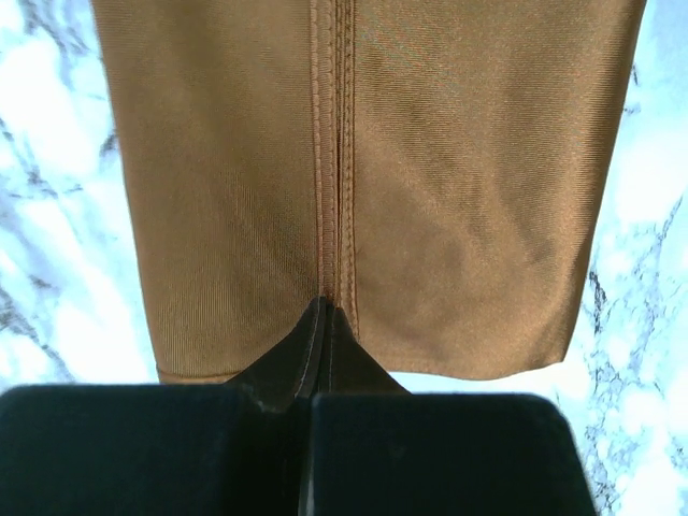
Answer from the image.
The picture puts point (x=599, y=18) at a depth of 0.130m.
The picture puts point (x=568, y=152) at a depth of 0.146m.
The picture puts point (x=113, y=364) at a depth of 0.177m.
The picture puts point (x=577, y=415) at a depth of 0.198m.
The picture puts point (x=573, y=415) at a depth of 0.197m.
